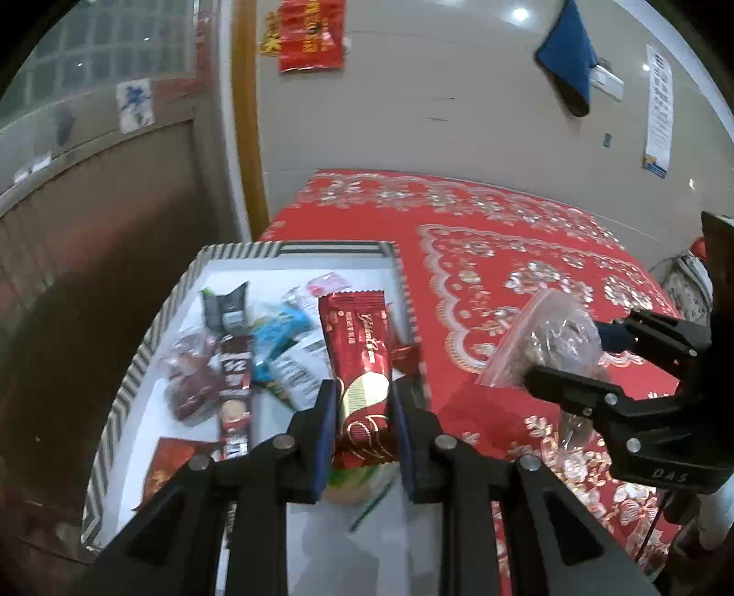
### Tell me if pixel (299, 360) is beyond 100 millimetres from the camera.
yes

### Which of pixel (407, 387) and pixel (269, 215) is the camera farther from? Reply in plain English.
Pixel (269, 215) is further.

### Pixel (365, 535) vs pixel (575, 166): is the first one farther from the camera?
no

